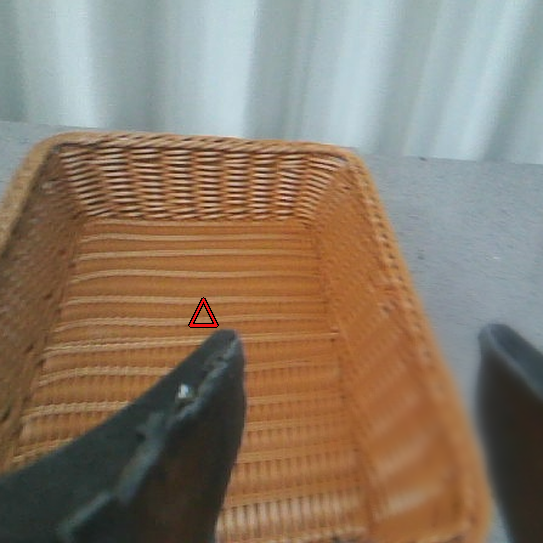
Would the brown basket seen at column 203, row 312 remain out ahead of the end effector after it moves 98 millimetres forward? Yes.
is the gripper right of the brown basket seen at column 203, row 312 Yes.
